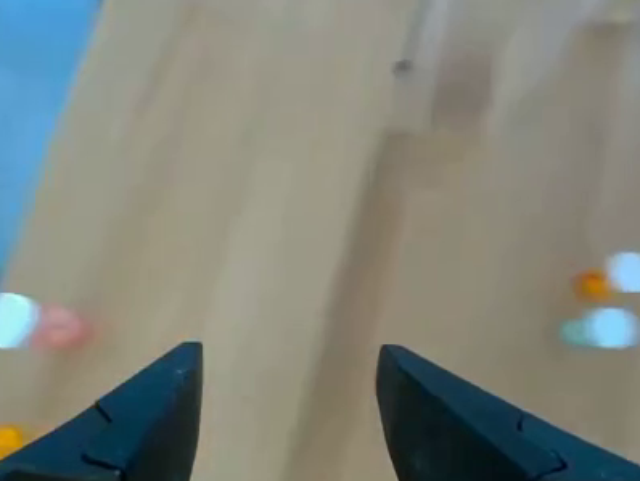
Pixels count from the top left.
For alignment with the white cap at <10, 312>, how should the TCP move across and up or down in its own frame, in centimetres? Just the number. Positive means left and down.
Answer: (12.2, 4.4)
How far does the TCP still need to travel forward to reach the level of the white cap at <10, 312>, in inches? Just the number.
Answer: 5.1
